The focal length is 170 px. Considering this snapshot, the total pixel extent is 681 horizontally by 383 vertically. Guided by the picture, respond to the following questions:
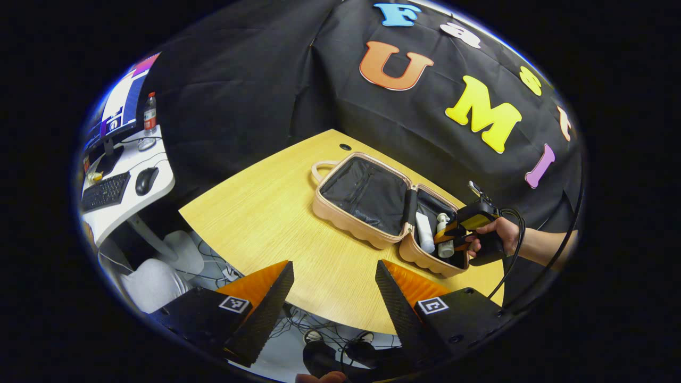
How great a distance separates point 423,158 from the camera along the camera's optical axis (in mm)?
683

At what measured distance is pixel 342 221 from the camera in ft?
1.076

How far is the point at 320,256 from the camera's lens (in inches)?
11.28

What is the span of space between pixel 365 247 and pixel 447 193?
2.050ft

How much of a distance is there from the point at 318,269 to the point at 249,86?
0.708 m

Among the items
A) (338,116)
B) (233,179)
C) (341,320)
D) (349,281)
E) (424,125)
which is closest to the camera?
(341,320)

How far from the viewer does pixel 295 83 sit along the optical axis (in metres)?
0.566

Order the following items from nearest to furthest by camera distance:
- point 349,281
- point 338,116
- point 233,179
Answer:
point 349,281 < point 233,179 < point 338,116

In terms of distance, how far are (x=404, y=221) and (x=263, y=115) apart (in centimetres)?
69.6

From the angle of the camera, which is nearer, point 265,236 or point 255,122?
point 265,236

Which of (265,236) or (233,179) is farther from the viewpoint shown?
(233,179)

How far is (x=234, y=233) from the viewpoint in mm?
251

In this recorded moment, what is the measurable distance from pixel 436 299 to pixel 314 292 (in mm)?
224

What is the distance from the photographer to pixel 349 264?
295 millimetres

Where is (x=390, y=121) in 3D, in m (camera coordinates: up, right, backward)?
(0.349, 0.218, -0.638)

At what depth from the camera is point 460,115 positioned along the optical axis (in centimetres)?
49.3

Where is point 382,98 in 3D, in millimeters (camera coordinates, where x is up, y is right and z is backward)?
(452, 178, -585)

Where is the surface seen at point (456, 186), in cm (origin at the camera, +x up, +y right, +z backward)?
(3.9, 57.3, -68.8)

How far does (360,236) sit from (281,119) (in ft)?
2.184

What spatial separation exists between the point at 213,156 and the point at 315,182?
53.3cm

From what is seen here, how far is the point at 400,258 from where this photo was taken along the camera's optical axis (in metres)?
0.343

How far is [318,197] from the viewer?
12.42 inches

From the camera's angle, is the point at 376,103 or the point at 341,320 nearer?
the point at 341,320
